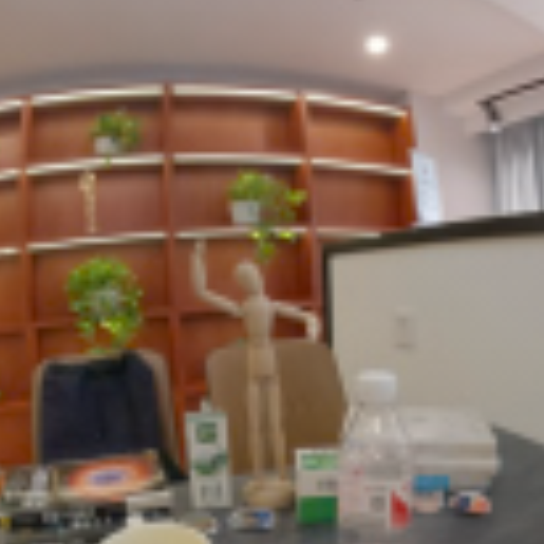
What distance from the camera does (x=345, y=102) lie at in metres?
2.83

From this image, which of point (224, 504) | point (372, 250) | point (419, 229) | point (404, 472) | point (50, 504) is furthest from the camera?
point (372, 250)

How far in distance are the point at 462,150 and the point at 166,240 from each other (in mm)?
2066

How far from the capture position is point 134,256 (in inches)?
99.15

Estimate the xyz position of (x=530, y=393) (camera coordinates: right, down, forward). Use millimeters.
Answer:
(499, 199, 761)

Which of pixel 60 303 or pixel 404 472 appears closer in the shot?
pixel 404 472

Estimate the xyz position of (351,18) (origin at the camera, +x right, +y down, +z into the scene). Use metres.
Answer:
(0.413, -1.334, 2.071)

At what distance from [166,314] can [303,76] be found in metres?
1.70

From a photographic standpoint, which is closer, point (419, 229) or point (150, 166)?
point (419, 229)

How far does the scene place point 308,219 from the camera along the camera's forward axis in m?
2.69

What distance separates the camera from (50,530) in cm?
43.5

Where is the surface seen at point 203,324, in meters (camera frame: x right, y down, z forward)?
(-0.386, 0.291, 2.586)

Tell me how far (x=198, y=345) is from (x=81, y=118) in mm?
1534

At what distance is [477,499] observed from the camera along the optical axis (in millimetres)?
520

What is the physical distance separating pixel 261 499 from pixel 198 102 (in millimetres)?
2564

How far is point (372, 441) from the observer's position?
1.040ft

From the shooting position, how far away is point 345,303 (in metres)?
1.51

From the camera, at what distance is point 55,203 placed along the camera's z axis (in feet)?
7.93

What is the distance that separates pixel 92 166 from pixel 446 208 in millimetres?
2155

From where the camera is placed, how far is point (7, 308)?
2.31 metres

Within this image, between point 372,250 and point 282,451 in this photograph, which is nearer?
point 282,451

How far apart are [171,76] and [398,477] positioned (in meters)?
2.64

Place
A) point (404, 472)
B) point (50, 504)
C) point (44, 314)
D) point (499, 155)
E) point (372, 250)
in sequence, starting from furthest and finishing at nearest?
point (499, 155)
point (44, 314)
point (372, 250)
point (50, 504)
point (404, 472)
